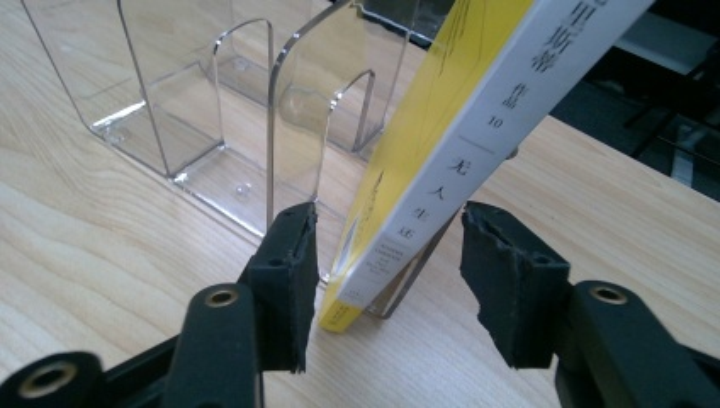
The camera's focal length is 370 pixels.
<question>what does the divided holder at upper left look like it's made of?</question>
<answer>It looks like clear plastic or acrylic.</answer>
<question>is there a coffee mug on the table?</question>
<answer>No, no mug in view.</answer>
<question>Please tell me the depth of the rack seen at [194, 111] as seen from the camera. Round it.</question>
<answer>approx. 0.23 meters</answer>
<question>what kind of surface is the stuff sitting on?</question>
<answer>It's a light wood-grain tabletop.</answer>
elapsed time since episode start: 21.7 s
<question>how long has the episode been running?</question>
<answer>21.7 s</answer>
